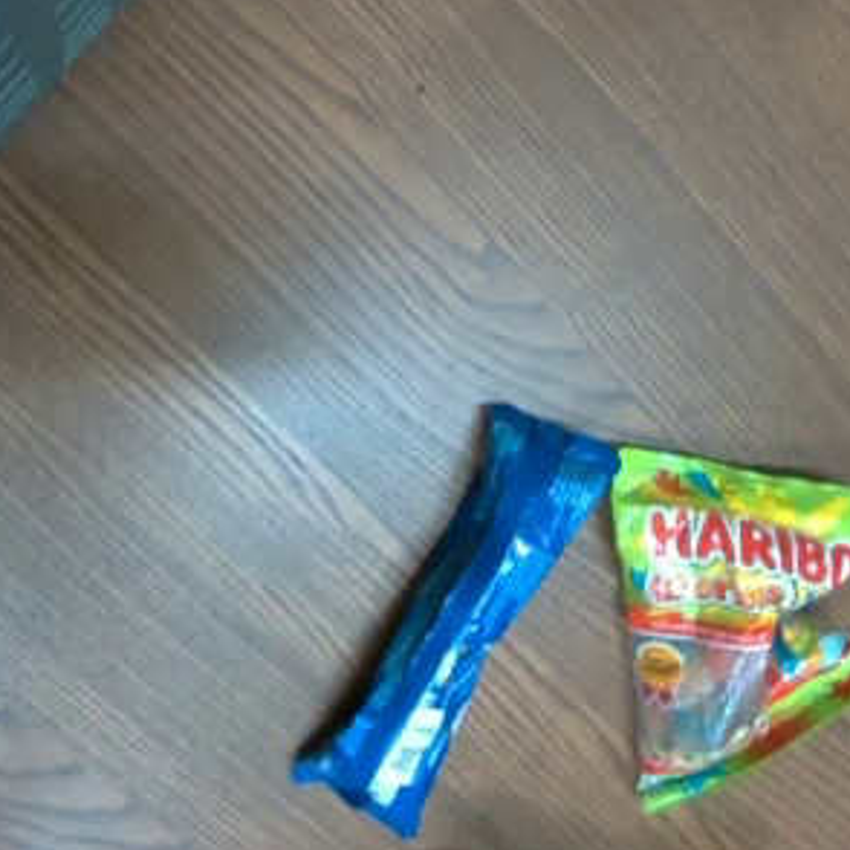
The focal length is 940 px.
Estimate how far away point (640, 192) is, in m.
0.441
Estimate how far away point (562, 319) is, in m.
0.436
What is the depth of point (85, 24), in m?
0.317
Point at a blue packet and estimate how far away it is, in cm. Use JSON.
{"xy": [547, 472], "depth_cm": 39.0}
